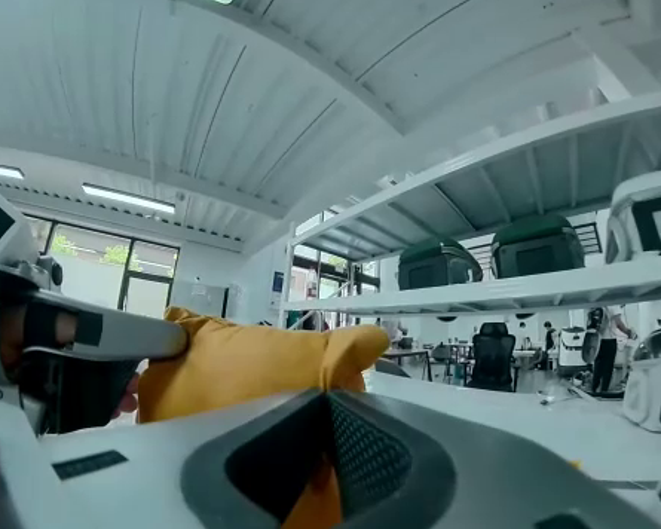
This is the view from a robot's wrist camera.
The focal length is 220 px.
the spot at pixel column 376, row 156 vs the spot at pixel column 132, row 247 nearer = spot at pixel column 376, row 156
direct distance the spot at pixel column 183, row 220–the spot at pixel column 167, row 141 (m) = 2.08
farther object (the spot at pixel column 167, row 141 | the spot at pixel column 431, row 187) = spot at pixel column 167, row 141
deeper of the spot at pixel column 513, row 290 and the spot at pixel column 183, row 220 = spot at pixel column 183, row 220
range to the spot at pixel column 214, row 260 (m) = 3.98
